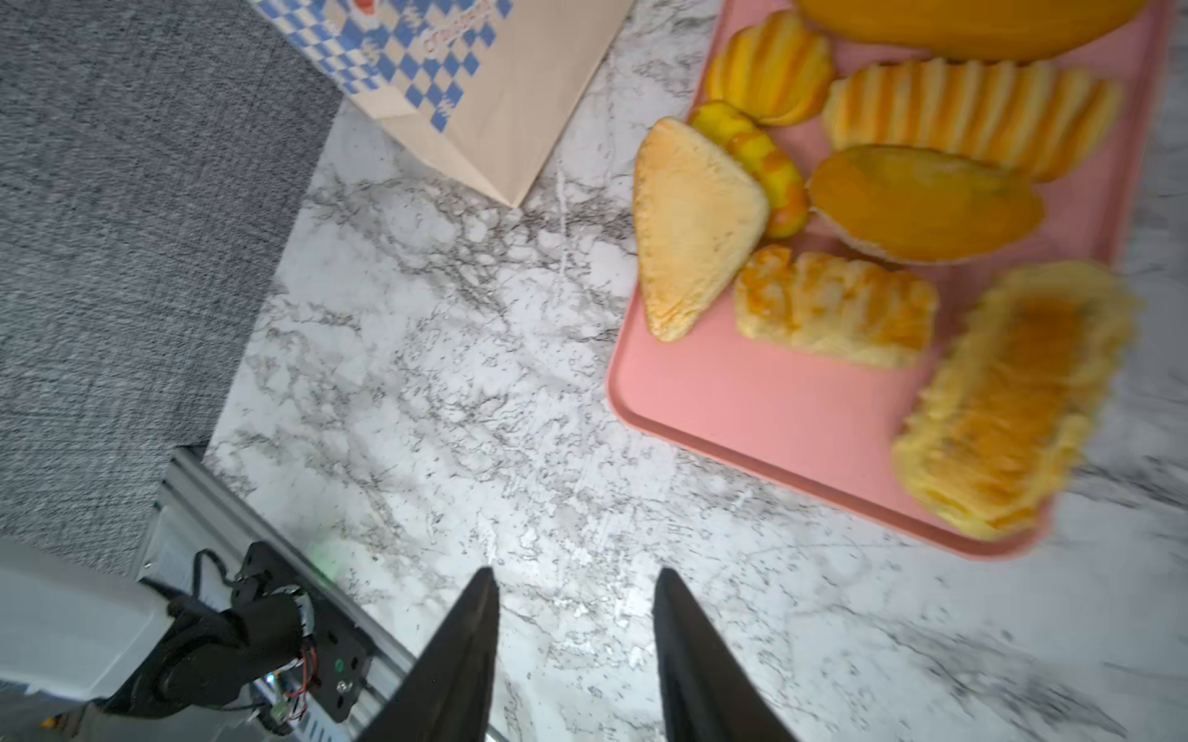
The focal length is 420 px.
Which side of centre would the ridged pastry at x=826, y=305 appear on in a copy of this photo wrongly mirrored left-to-right once, right or left?
Left
To hide the ridged pastry at x=826, y=305, which half of the photo should you cover, the left or right?
Right
